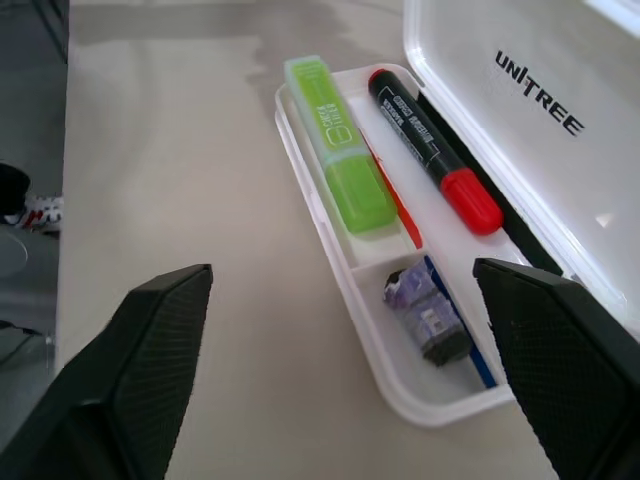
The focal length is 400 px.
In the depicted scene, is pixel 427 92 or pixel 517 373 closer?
pixel 517 373

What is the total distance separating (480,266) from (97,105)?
0.269 metres

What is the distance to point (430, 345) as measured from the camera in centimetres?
14.9

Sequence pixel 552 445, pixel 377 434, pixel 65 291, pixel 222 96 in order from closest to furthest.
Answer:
pixel 552 445 < pixel 377 434 < pixel 65 291 < pixel 222 96

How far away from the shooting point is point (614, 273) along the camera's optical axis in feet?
0.514

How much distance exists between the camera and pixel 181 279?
8.3 centimetres

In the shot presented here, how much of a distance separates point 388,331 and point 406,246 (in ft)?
0.145

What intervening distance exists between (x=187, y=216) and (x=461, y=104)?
6.39 inches

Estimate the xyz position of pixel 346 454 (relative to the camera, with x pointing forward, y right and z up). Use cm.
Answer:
(13.2, 1.1, -7.3)

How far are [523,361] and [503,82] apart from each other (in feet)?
0.517

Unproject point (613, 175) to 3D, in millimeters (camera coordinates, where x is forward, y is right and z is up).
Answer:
(150, 115, 25)

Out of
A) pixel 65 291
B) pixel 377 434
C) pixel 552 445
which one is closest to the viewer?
pixel 552 445

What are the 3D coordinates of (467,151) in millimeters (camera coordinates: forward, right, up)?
(207, 81, 47)

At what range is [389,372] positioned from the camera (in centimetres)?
14.6

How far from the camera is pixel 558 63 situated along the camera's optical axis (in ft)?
0.517

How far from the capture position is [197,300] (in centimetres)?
9.0

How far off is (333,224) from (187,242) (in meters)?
0.073

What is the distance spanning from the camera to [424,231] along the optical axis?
0.192 m

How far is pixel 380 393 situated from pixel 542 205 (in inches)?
4.60

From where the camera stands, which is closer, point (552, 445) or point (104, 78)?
point (552, 445)

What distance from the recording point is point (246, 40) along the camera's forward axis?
306mm

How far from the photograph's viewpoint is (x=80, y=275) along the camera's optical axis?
0.187m

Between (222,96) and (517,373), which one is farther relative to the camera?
(222,96)
